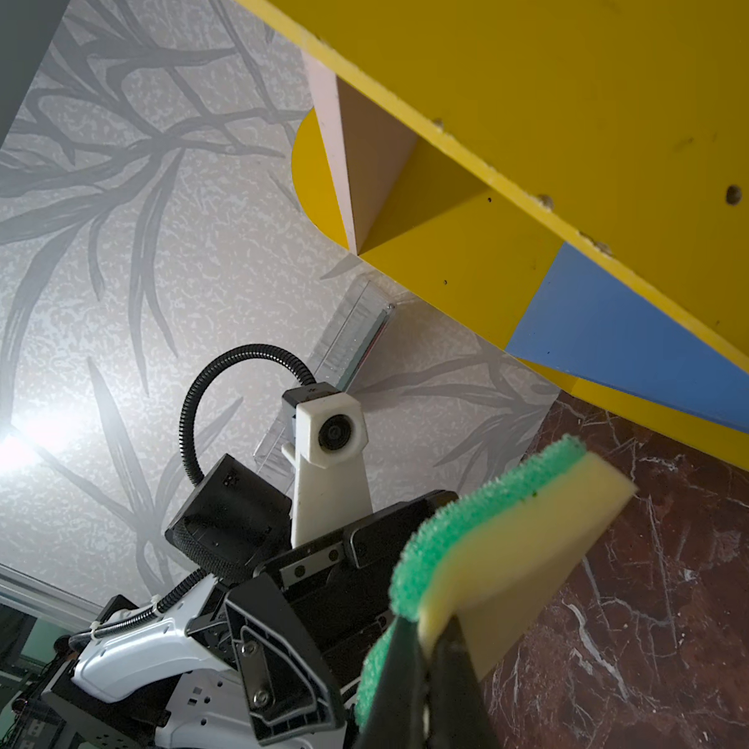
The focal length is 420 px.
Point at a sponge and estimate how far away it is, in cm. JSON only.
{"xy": [489, 557], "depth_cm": 9.0}
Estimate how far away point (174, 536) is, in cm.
27.3
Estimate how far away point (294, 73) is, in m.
0.667
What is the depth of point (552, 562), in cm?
9.7
